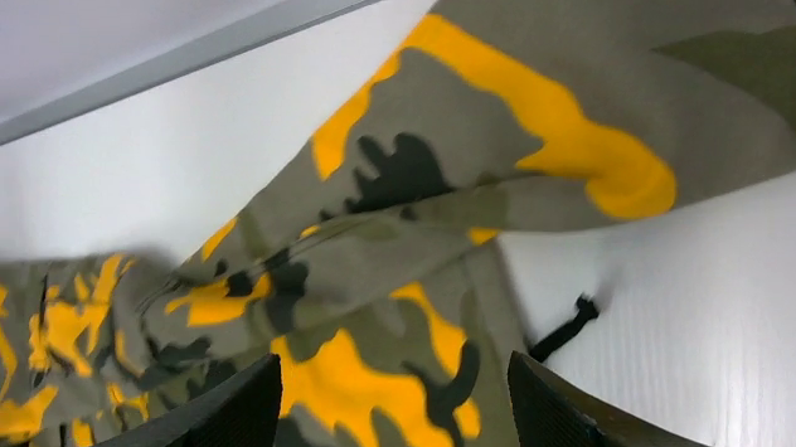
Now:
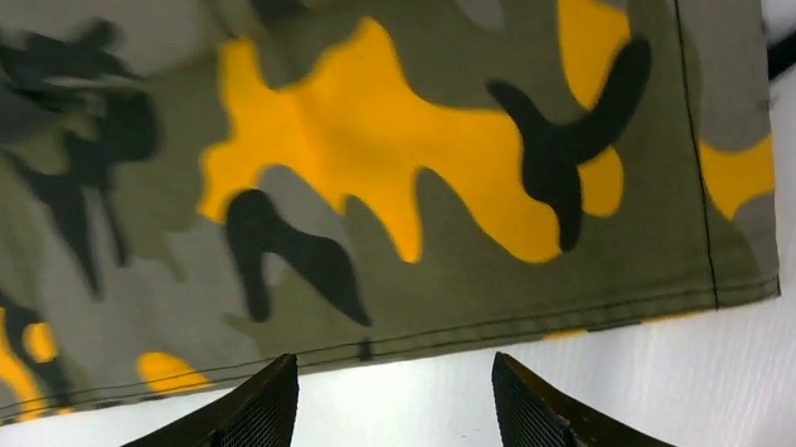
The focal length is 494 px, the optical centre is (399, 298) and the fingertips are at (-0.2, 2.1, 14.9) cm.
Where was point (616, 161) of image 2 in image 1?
[473, 407]
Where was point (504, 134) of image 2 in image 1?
[415, 388]
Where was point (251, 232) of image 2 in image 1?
[286, 442]
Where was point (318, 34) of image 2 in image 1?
[318, 336]
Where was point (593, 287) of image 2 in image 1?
out of view
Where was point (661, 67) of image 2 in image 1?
[485, 358]
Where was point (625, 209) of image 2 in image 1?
[483, 434]
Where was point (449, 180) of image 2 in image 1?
[390, 415]
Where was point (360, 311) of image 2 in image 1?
out of view
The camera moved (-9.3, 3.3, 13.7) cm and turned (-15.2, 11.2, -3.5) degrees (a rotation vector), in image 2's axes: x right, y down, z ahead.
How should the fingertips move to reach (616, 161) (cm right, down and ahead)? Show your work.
In image 1: (473, 407)
Lens distortion: small
Without the rotation = (473, 407) rotated by (15.2, -11.2, 3.5) degrees = (372, 275)
Shift in x = 372 − 616 = -244 px
Pixels from centre = 372 − 399 = -27 px
Depth = (focal length × move right − pixels from centre × move ahead) / shift = (494 × (-9.3) − (-27) × 13.7) / (-244) = (-4594.2 − (-369.9)) / (-244) = -4224.3 / (-244) = 17.3 cm
Right of the camera = (x − centre x) × depth / focal length = (616 − 399) × 17.3 / 494 = 7.6 cm
Down from the camera = (y − centre y) × depth / focal length = (161 − 298) × 17.3 / 494 = -4.8 cm
From the fingertips = (right, down, depth) − fingertips = (7.6, -4.8, 17.3) − (-0.2, 2.1, 14.9) = (7.8, -6.9, 2.4) cm
If I closed now, would that point be between the fingertips? no
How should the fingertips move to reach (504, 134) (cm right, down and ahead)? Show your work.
In image 1: (415, 388)
Lens distortion: small
Without the rotation = (415, 388) rotated by (15.2, -11.2, 3.5) degrees = (316, 254)
Shift in x = 316 − 504 = -188 px
Pixels from centre = 316 − 399 = -83 px
Depth = (focal length × move right − pixels from centre × move ahead) / shift = (494 × (-9.3) − (-83) × 13.7) / (-188) = (-4594.2 − (-1137.1)) / (-188) = -3457.1 / (-188) = 18.4 cm
Right of the camera = (x − centre x) × depth / focal length = (504 − 399) × 18.4 / 494 = 3.9 cm
Down from the camera = (y − centre y) × depth / focal length = (134 − 298) × 18.4 / 494 = -6.1 cm
From the fingertips = (right, down, depth) − fingertips = (3.9, -6.1, 18.4) − (-0.2, 2.1, 14.9) = (4.1, -8.2, 3.5) cm
If I closed now, would that point be between the fingertips? no
